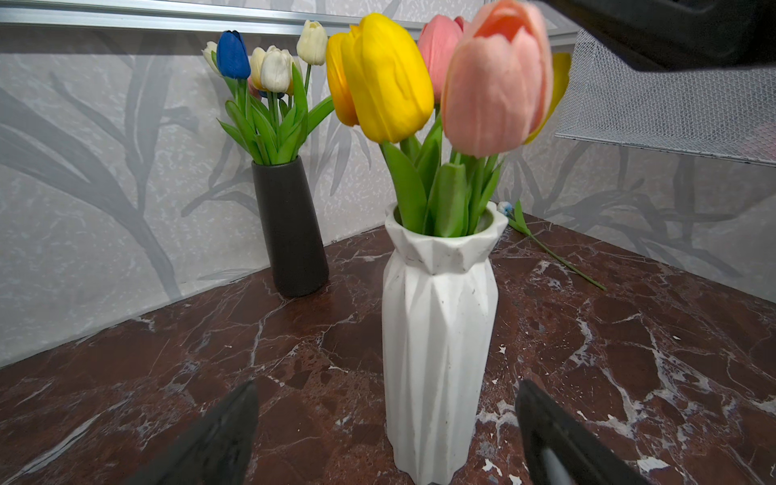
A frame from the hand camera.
Q: Is it wrong to say the flower located at (497, 95) isn't to the right of the black vase located at (287, 209)?
A: Yes
Q: In the camera image, which way does the gripper travel when it goes straight from the black vase located at (287, 209) over to the white vase located at (440, 292): left or right?
A: Right
